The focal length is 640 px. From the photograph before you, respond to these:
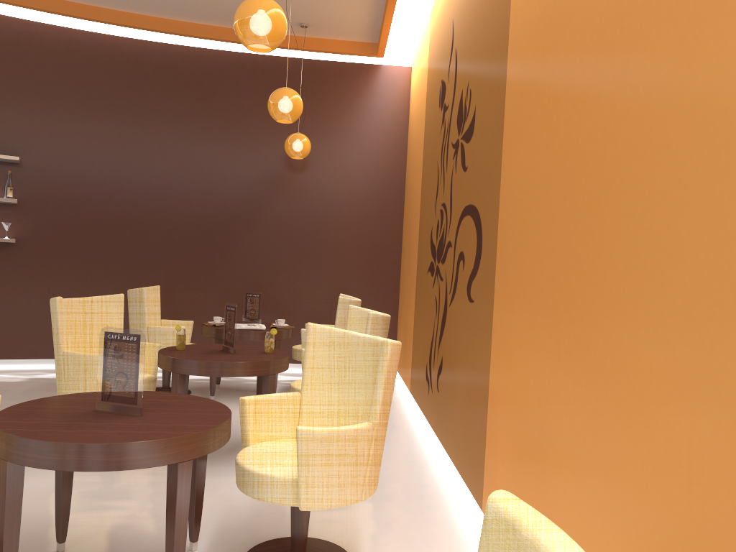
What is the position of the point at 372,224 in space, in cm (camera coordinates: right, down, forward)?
(6, -63, 781)

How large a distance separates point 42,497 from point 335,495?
183cm

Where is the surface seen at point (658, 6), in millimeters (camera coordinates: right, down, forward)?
(765, -710, 1678)

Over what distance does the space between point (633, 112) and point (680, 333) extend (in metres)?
0.66

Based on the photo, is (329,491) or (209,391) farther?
(209,391)

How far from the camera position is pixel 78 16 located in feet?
22.7

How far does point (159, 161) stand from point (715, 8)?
6.86 meters

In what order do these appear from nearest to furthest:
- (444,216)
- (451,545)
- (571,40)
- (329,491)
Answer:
(571,40)
(329,491)
(451,545)
(444,216)

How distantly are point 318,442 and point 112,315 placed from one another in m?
2.80

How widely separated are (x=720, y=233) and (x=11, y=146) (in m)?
7.32

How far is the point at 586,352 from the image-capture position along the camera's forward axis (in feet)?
6.64

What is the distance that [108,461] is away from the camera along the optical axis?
6.89 feet

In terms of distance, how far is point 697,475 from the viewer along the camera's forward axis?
1.39 meters

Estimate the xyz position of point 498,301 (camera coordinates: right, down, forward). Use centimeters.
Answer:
(64, 13, 314)

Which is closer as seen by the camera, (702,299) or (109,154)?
(702,299)

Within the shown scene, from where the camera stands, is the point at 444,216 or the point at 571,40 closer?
the point at 571,40

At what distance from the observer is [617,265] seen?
1.84 meters

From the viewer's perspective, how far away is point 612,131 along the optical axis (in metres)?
1.92

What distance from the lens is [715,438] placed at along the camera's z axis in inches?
52.5

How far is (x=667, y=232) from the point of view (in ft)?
5.15

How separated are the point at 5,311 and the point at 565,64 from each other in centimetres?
662

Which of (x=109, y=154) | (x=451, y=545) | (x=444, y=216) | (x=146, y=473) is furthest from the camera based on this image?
(x=109, y=154)

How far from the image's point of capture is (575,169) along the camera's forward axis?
7.25 ft
